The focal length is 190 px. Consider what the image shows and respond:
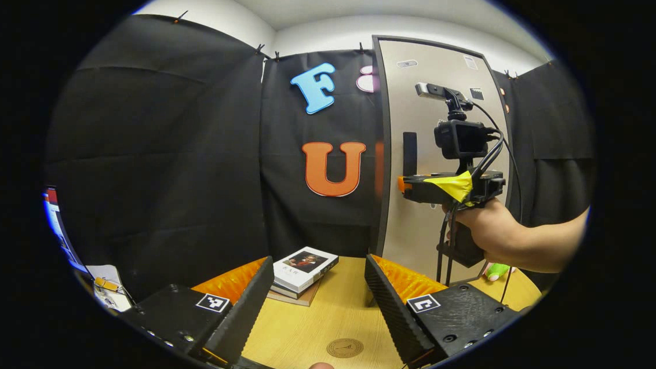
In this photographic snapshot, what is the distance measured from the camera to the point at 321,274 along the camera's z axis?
1.898 feet

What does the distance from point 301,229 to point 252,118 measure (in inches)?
28.33

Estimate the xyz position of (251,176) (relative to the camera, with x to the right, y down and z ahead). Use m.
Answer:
(-0.396, -0.045, 0.898)

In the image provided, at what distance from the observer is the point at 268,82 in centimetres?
94.2

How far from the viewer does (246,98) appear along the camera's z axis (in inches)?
32.45

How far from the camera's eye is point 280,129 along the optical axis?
0.938 meters

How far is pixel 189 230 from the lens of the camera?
0.639 meters

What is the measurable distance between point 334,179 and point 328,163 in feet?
0.303

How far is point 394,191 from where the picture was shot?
40.3 cm

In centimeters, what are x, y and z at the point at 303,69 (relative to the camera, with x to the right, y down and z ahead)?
(-14.6, -79.3, 91.6)

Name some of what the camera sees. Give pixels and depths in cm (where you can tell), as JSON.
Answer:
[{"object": "door", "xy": [427, 104], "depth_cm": 36.2}, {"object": "handle", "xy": [410, 152], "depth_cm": 37.6}, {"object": "wooden table", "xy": [304, 327]}, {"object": "round brown coaster", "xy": [345, 347]}]

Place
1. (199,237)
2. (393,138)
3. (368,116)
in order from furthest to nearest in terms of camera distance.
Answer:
(368,116), (199,237), (393,138)

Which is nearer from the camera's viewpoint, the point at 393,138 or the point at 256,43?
the point at 393,138

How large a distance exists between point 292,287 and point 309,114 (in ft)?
2.942

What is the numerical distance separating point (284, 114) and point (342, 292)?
1.003m

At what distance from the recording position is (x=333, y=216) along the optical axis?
0.900 metres

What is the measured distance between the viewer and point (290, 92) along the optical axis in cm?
93.8

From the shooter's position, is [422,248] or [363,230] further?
[363,230]
